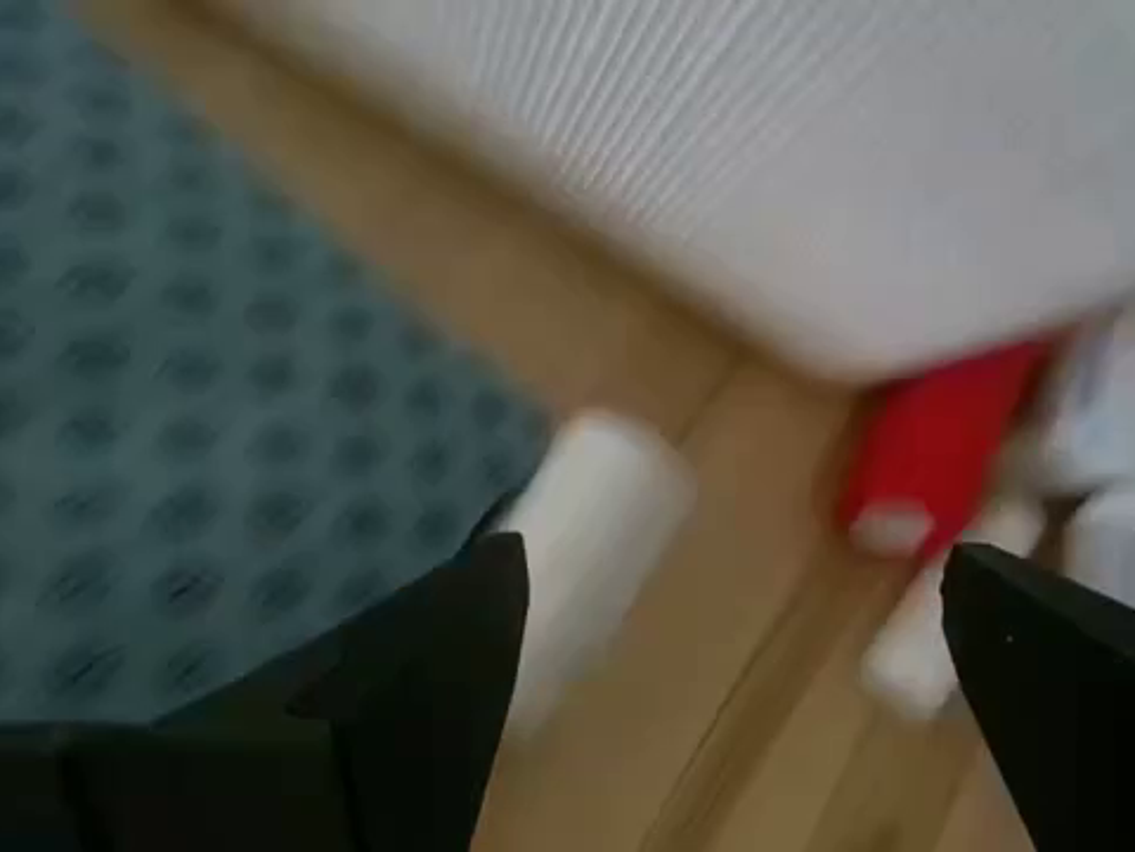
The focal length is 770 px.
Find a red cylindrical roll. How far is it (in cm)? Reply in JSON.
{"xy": [947, 412], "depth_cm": 24.1}
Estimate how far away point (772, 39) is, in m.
0.145
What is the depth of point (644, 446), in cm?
21.5
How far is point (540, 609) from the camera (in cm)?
19.4
